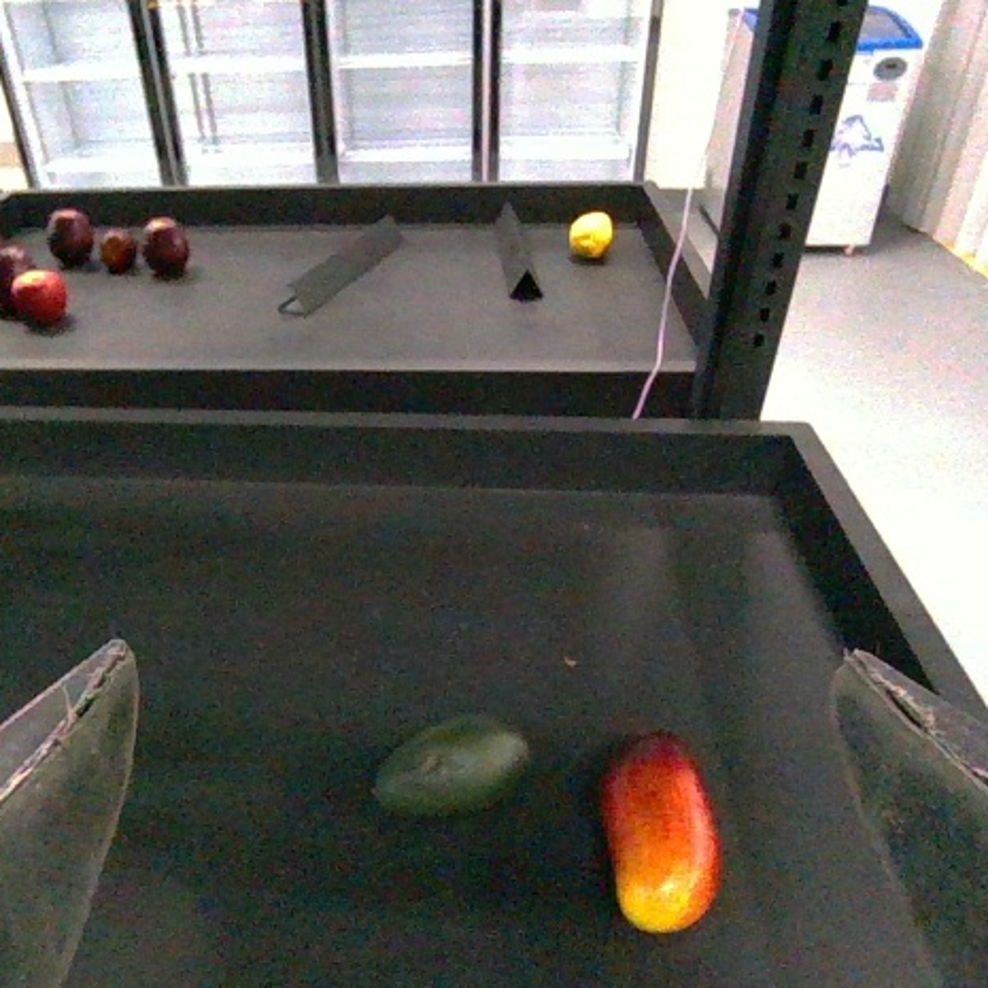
1. What would a ruler say the oval fruit near (661, 831) is, lengthwise?
About 10.6 centimeters
2. In this picture, how far from the camera is the oval fruit near (661, 831)?
About 45.8 centimeters
3. I'd like to know the width of the oval fruit near (661, 831).
About 6.3 centimeters
